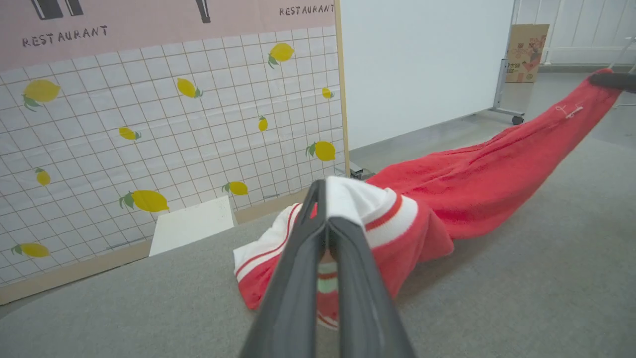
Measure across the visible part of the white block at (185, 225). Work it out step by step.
Real size ≈ 22.9 cm
Opposite edges: (153, 236), (231, 210)
Size in the image = √((231 − 153)² + (236 − 210)²) = 82 px
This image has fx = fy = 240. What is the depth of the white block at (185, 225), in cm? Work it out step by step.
Distance = focal length × real size ÷ size in the image = 240 × 22.9 ÷ 82 = 67.0 cm
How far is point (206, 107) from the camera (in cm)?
69.2
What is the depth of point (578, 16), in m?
2.103
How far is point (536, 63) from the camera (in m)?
2.074
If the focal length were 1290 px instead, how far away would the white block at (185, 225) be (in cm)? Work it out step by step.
Distance = focal length × real size ÷ size in the image = 1290 × 22.9 ÷ 82 = 360.3 cm
